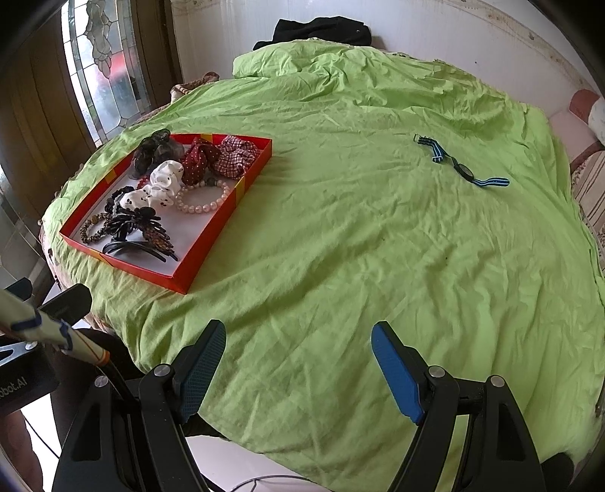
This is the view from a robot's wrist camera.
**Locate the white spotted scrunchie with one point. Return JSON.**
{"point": [159, 189]}

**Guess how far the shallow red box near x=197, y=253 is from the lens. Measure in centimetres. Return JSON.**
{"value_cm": 20.2}

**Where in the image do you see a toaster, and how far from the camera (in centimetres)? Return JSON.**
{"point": null, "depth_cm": null}

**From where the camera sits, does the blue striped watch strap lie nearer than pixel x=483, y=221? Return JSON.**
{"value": false}

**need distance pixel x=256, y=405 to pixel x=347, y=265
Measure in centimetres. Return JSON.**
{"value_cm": 15.0}

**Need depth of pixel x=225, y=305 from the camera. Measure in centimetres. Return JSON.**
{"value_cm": 18.6}

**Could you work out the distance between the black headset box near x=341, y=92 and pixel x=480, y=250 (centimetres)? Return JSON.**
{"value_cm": null}

